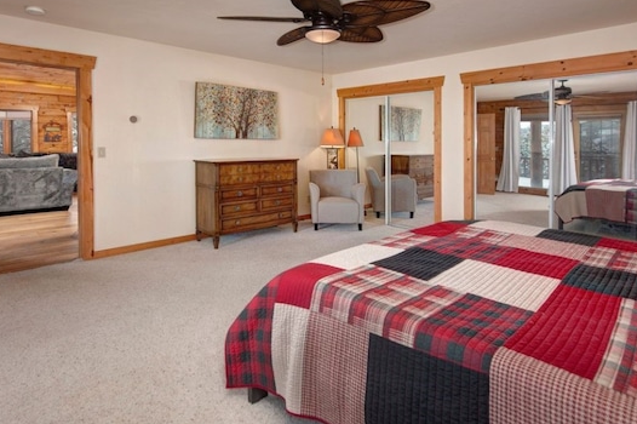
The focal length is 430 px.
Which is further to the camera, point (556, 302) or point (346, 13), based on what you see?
point (346, 13)

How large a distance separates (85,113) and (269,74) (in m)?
2.64

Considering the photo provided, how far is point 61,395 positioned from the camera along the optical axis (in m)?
2.07

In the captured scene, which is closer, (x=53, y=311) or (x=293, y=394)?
(x=293, y=394)

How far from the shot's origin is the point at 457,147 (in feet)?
18.7

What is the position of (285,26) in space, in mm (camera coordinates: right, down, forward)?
(-331, -1833, 4137)

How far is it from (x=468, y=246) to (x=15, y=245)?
17.2 ft

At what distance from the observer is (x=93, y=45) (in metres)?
4.33

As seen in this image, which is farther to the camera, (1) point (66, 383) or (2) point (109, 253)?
(2) point (109, 253)

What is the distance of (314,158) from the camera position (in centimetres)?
695

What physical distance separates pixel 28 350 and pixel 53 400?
67cm

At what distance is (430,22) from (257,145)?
114 inches

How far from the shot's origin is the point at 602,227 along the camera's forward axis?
4.81 m

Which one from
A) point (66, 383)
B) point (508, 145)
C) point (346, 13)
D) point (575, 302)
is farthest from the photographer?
point (508, 145)

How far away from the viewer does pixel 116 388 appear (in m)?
2.14

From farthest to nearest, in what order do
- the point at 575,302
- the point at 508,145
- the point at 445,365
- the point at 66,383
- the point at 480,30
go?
the point at 508,145 → the point at 480,30 → the point at 66,383 → the point at 575,302 → the point at 445,365

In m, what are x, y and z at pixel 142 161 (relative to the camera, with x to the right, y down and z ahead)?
(-2.05, -0.59, 4.86)

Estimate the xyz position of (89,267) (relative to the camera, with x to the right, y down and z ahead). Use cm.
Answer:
(-230, 55, 420)

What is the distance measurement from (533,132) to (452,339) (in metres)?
4.87

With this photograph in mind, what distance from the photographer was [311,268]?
187 cm

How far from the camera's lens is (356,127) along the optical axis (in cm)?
706

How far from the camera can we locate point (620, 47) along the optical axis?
4.38 metres

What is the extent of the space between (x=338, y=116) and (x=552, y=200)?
3434 millimetres
